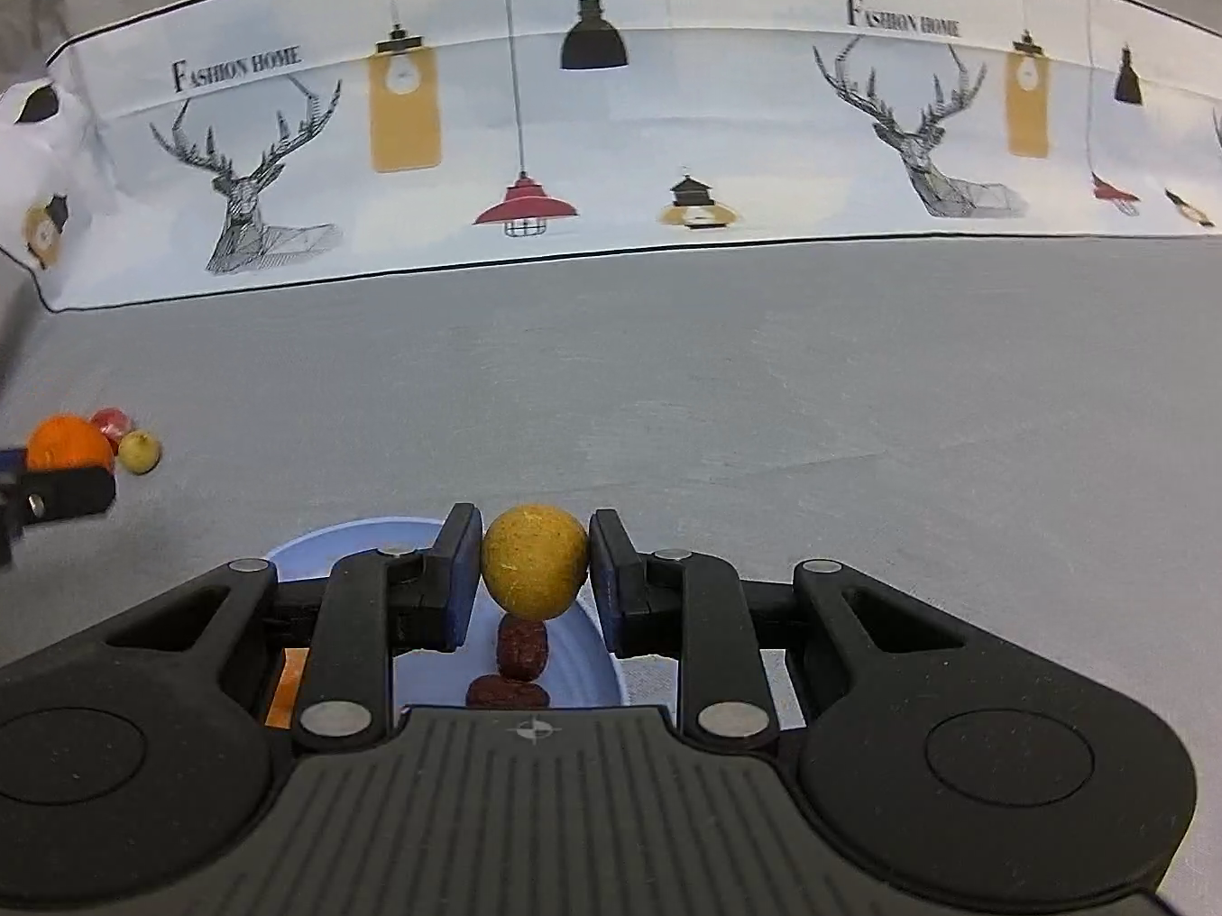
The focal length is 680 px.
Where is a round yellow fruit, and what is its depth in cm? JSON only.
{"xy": [534, 548], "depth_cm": 13.2}
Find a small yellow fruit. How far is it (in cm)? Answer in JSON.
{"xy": [138, 451], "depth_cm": 35.8}
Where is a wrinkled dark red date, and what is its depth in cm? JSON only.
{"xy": [489, 691], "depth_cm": 24.5}
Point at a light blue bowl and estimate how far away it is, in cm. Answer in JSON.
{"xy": [579, 678], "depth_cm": 25.3}
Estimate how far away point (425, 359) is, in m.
0.420
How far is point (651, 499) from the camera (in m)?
0.328
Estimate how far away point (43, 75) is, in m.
0.552
